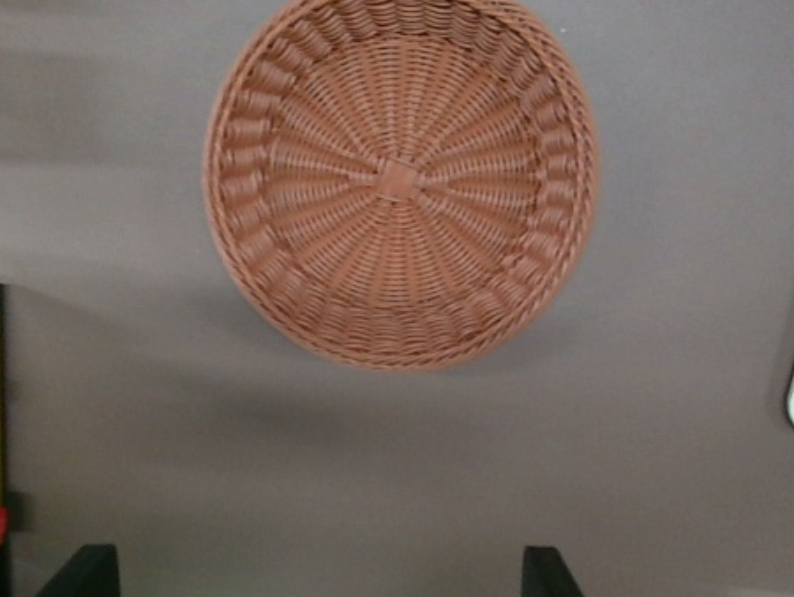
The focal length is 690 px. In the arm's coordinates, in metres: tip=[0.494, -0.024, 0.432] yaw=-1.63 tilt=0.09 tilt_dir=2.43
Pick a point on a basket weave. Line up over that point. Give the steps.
Basket weave: pixel (401, 156)
Spot straight below the gripper: (387, 280)
Error right in the picture: about 0.012 m
Error up in the picture: about 0.100 m
Picture right, in the arm's axes = (cos(yaw), sin(yaw)) = (cos(-1.63), sin(-1.63)) = (-0.059, -0.998)
Picture up, in the arm's axes = (-sin(yaw), cos(yaw)) = (0.998, -0.059)
Move = error right * picture right + error up * picture up = 0.012 * (-0.059, -0.998) + 0.100 * (0.998, -0.059) = (0.099, -0.018) m
Goal = tip + move = (0.494, -0.024) + (0.099, -0.018) = (0.593, -0.042) m
Length of the move = sqrt(0.099^2 + (-0.018)^2) = 0.101 m
Lined up before the move (within 0.02 m)? 0.101 >= 0.02, so no
